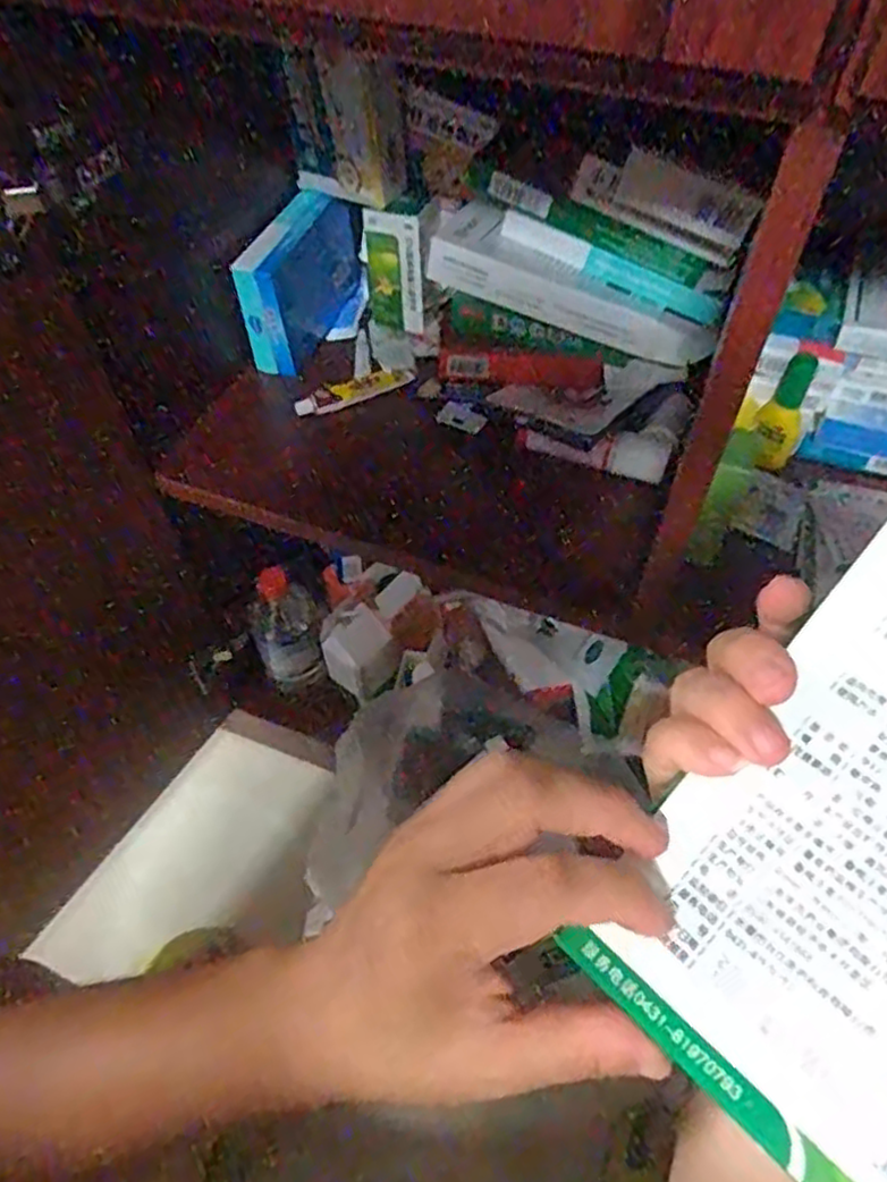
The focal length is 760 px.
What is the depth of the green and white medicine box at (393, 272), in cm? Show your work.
Edges: (393, 212), (395, 331)
Real span ≈ 10.6 cm
Span in the image = sqrt((395 - 393)^2 + (331 - 212)^2) = 119 px
Distance = focal length * real span / span in the image = 760 * 10.6 / 119 = 67.7 cm
